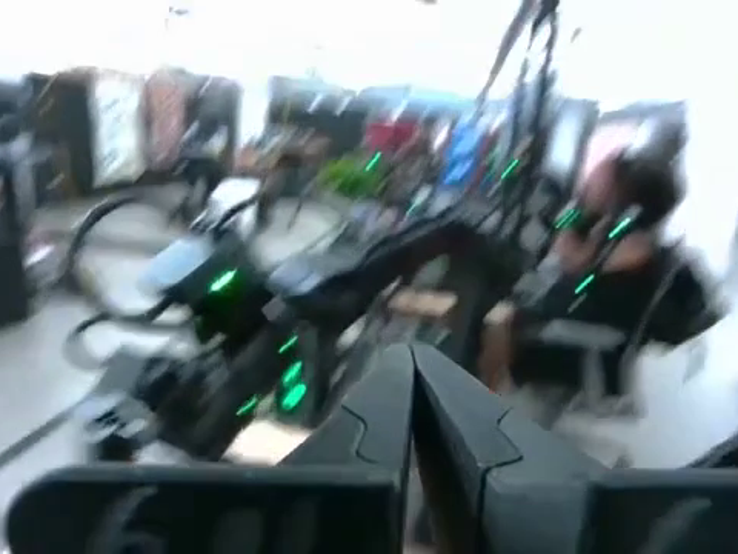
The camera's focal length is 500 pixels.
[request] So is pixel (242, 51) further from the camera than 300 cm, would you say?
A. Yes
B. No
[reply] A.
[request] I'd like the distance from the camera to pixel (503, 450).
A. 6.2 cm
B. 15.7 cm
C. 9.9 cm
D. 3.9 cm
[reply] A.
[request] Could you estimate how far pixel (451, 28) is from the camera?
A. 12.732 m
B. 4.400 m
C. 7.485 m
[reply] B.
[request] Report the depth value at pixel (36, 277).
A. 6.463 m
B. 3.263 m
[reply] B.
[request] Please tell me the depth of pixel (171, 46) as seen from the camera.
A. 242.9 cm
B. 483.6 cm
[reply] B.
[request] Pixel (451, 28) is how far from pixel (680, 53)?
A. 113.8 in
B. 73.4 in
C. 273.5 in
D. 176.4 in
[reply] B.
